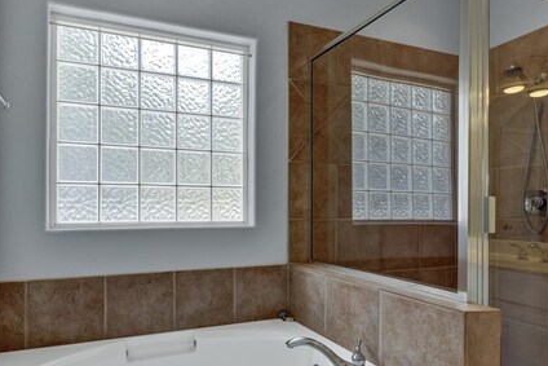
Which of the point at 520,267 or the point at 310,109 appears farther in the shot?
the point at 310,109

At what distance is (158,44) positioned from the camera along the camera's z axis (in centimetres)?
186

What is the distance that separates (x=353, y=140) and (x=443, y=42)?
23.7 inches

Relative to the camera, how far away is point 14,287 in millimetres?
1409

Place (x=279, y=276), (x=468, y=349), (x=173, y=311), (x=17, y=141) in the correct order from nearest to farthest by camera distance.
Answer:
(x=468, y=349)
(x=17, y=141)
(x=173, y=311)
(x=279, y=276)

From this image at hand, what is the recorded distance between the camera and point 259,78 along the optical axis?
2.06 m

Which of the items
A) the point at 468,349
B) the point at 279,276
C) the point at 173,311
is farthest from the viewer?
the point at 279,276

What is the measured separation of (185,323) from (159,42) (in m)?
1.41

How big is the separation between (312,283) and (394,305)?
526mm

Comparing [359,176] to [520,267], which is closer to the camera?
[520,267]

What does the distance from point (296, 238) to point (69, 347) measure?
125cm

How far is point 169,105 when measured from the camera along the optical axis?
6.11ft

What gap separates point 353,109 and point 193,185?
36.1 inches

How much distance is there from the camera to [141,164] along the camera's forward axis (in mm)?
1768

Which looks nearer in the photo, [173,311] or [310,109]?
[173,311]

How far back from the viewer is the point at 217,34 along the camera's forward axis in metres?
1.96

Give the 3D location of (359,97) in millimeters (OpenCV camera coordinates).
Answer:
(421, -428, 2030)

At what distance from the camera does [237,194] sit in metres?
2.03

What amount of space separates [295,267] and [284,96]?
3.07ft

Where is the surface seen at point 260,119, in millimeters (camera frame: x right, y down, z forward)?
(-85, -337, 2058)

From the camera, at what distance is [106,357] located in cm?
146

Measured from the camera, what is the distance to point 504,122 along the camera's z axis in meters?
1.53

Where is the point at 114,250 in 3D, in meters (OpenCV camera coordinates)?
(-0.74, 0.31, 1.62)
